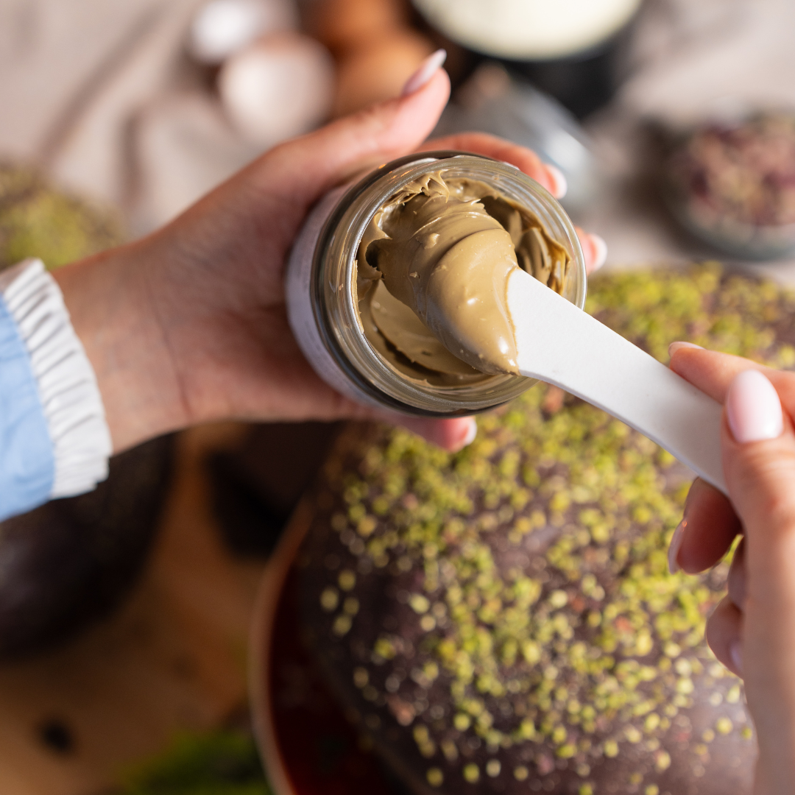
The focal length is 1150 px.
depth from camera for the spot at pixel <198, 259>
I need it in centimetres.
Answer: Somewhere near 33.6 cm.
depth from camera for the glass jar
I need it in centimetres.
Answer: Somewhere near 27.3 cm.
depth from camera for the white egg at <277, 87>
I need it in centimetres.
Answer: Somewhere near 53.2 cm.
